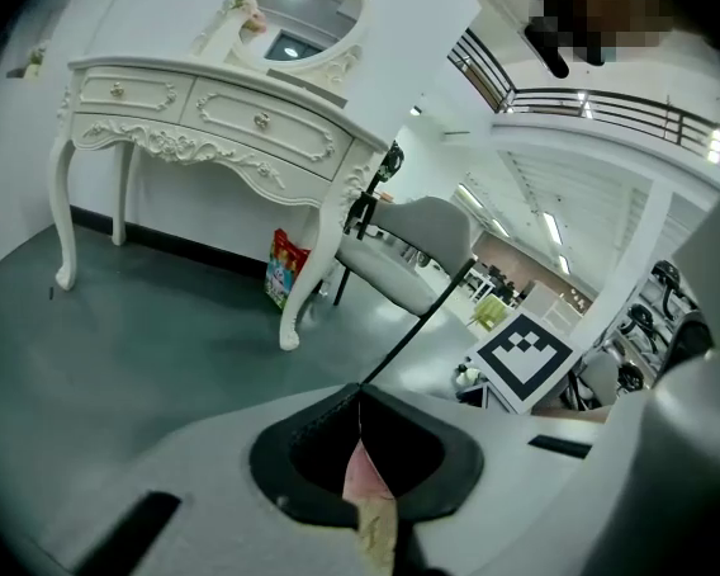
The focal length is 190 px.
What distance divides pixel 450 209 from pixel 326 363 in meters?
0.879

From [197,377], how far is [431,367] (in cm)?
117.3

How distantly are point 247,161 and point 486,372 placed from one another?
0.533m

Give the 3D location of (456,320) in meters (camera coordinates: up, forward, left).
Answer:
(-0.395, 2.182, -1.185)

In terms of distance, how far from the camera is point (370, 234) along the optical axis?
3666mm

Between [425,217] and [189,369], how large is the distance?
107.1 cm

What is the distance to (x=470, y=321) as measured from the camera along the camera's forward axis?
275.1 centimetres

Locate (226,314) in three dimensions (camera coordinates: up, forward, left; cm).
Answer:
(-10.4, 67.1, 53.5)

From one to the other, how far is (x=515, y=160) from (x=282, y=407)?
174.48 inches

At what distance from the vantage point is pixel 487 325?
2504mm

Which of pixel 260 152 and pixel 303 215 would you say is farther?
pixel 303 215

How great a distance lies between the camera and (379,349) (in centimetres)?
102.1

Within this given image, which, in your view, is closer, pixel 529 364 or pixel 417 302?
pixel 529 364

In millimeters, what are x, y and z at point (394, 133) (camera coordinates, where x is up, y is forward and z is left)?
(729, 755, -166)

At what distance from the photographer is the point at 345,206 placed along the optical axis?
483 mm

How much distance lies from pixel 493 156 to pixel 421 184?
1532 mm

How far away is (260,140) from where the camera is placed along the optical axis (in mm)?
327

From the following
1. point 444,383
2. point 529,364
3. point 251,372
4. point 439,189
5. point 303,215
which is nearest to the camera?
point 529,364

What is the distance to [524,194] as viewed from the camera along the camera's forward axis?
3.039 meters

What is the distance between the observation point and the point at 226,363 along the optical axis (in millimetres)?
525

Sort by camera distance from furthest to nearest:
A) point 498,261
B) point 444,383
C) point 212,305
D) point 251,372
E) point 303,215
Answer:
1. point 498,261
2. point 444,383
3. point 303,215
4. point 212,305
5. point 251,372

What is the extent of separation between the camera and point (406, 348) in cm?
114.4

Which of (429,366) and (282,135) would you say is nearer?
(282,135)
